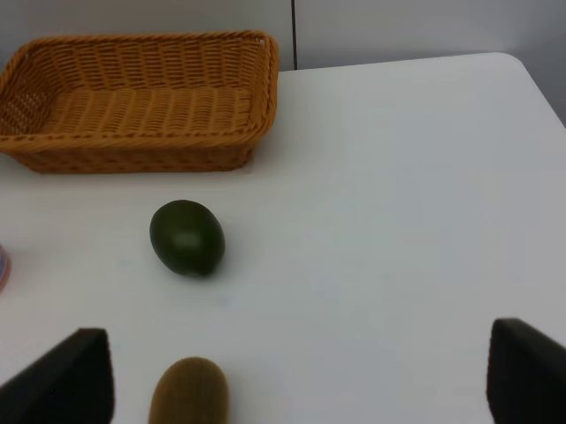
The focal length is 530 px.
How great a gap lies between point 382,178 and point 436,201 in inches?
2.31

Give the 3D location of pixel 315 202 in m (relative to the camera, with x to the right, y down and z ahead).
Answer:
(0.033, -0.013, 0.522)

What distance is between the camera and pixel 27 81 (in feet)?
2.046

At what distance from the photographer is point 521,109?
60.9 centimetres

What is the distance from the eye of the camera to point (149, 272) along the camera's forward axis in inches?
18.60

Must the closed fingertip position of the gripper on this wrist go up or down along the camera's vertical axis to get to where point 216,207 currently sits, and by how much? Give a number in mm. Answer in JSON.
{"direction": "up", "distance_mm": 39}

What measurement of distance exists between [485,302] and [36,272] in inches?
15.22

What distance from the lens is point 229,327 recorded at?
1.410ft

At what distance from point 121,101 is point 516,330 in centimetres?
62.4

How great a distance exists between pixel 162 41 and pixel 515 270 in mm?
463

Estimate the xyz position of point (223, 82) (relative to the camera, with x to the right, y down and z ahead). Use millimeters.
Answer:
(-72, -166, 664)

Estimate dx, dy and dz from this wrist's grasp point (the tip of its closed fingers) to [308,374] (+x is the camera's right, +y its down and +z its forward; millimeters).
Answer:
(15, 87, 279)

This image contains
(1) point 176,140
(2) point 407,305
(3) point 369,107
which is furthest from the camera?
(3) point 369,107

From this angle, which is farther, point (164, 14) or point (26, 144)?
point (164, 14)

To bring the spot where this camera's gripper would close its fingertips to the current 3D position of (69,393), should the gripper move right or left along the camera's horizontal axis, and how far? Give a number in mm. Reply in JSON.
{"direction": "left", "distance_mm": 43}

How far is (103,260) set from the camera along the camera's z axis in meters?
0.486

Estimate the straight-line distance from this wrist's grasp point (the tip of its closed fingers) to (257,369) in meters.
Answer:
0.297

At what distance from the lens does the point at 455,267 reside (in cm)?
46.0

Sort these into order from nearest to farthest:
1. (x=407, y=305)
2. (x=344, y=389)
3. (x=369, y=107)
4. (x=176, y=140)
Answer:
(x=344, y=389)
(x=407, y=305)
(x=176, y=140)
(x=369, y=107)

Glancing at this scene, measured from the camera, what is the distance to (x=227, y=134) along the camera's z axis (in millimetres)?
501

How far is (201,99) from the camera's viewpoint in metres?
0.651

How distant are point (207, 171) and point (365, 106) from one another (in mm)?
206

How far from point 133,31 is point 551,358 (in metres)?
0.690

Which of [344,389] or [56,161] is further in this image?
[56,161]

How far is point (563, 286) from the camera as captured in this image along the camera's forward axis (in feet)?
1.448

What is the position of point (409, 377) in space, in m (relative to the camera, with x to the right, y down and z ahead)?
(0.094, 0.119, 0.394)

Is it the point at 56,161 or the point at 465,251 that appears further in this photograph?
the point at 56,161
